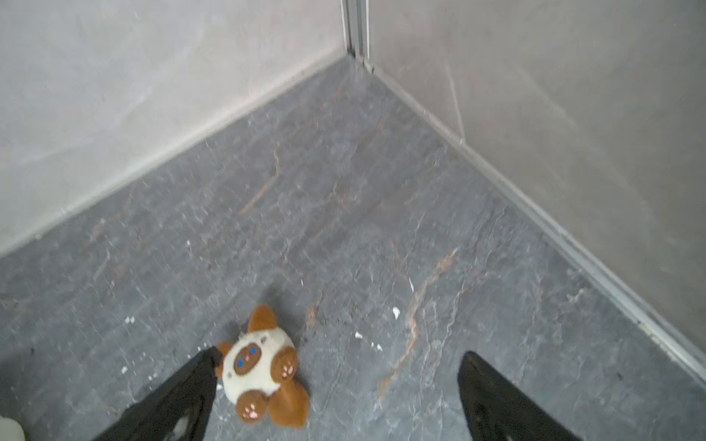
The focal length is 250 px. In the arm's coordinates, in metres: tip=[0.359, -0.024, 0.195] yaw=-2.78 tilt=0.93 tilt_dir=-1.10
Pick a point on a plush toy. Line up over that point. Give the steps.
Plush toy: at (256, 369)
Where the gripper would land: (371, 354)
Offset right in the image ≈ -0.108 m
Offset up in the image ≈ -0.012 m
Image right, in the arm's axes = (cos(yaw), sin(yaw)) = (cos(-2.78), sin(-2.78)) = (-0.935, -0.354)
Image up, in the arm's axes = (-sin(yaw), cos(yaw)) = (0.354, -0.935)
Move = offset right * image right + offset up * image up = -0.108 * (-0.935, -0.354) + (-0.012) * (0.354, -0.935) = (0.097, 0.049) m
Goal = tip + move = (0.359, -0.024) + (0.097, 0.049) = (0.456, 0.025) m
Distance to move = sqrt(0.097^2 + 0.049^2) = 0.109 m
Lined up to begin with (within 0.02 m)? 0.109 >= 0.02, so no
